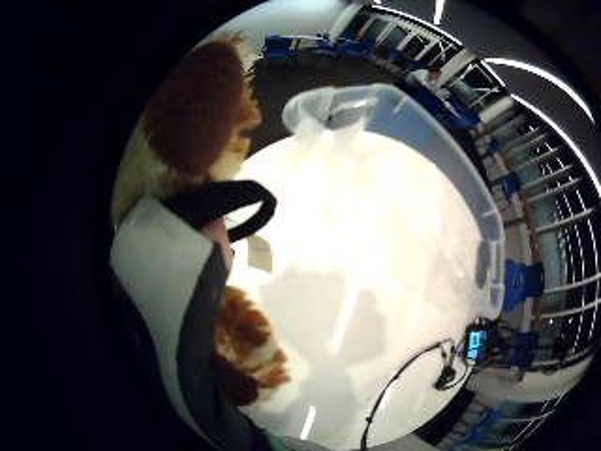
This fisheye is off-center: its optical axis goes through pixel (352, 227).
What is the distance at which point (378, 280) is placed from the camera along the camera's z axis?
277 mm

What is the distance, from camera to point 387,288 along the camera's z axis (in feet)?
0.922

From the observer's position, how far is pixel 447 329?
31.8 cm

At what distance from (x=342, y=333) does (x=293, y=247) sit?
0.169 meters

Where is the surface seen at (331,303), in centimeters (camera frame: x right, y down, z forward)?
(-3.4, 12.5, 23.2)

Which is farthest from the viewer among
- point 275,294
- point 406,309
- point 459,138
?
point 459,138

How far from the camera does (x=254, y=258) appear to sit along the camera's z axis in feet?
0.616

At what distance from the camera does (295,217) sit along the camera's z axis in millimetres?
248

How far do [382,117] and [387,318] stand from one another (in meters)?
0.420

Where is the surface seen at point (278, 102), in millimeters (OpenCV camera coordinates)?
(-286, -487, 421)

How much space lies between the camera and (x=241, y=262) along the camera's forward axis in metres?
0.181

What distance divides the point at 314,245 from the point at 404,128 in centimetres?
30.1

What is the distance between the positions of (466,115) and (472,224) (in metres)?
1.335

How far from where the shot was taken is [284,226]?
0.237 meters

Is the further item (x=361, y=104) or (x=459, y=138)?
(x=459, y=138)

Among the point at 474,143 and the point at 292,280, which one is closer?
the point at 292,280

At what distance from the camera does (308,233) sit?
25.0cm

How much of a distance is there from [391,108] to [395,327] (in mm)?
470

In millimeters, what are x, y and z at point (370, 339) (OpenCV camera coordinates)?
(35, 210, 238)

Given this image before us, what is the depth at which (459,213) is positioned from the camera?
0.876 feet

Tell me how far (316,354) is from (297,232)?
0.693 ft

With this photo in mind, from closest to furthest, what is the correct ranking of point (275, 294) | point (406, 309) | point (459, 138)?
1. point (275, 294)
2. point (406, 309)
3. point (459, 138)

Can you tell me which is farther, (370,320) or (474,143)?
(474,143)
